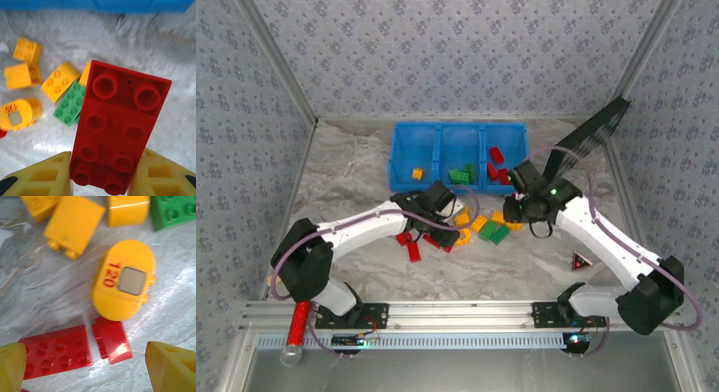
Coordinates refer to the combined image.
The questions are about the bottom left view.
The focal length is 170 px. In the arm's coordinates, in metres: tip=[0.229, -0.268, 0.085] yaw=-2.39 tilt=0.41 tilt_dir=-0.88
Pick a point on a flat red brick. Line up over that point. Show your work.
Flat red brick: pixel (56, 350)
Going straight down, the gripper lands at: (83, 322)
Offset right in the picture ≈ -0.023 m
Offset up in the picture ≈ -0.021 m
Picture right, in the arm's axes = (cos(yaw), sin(yaw)) = (cos(-2.39), sin(-2.39)) = (-0.731, -0.683)
Picture up, in the arm's axes = (-sin(yaw), cos(yaw)) = (0.683, -0.731)
Move = offset right × picture right + offset up × picture up = -0.023 × (-0.731, -0.683) + (-0.021) × (0.683, -0.731) = (0.002, 0.031) m
Target = tip + move = (0.229, -0.268) + (0.002, 0.031) = (0.231, -0.237) m
Distance to move = √(0.002² + 0.031²) = 0.031 m
Lined up before the move (within 0.02 m)? 0.031 ≥ 0.02, so no
